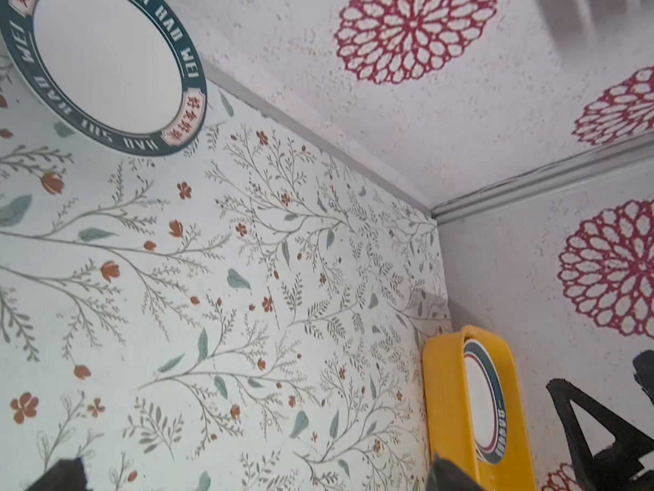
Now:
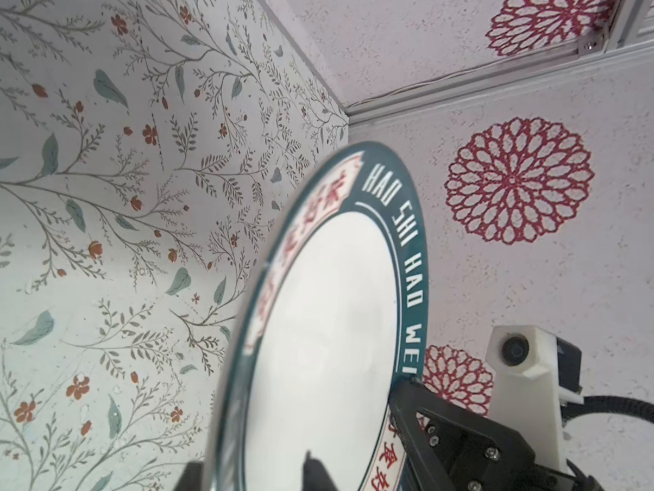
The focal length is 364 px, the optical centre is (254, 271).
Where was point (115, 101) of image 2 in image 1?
[241, 288]
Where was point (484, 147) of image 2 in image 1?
[598, 234]
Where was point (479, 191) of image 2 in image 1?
[603, 280]
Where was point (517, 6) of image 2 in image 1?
[601, 107]
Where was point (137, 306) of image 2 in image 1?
[268, 455]
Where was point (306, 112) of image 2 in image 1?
[394, 232]
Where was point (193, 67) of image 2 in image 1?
[294, 237]
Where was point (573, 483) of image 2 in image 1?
moved
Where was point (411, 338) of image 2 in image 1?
moved
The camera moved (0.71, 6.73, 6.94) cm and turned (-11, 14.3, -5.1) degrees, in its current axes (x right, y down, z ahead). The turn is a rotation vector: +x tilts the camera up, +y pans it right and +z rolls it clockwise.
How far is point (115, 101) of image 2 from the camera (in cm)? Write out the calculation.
Same point in image 1: (241, 288)
Lens distortion: small, but non-square pixels can throw off triangulation
Depth ~ 29.1 cm
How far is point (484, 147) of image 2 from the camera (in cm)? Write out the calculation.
Same point in image 1: (598, 234)
Lens distortion: small, but non-square pixels can throw off triangulation
Depth ~ 66.6 cm
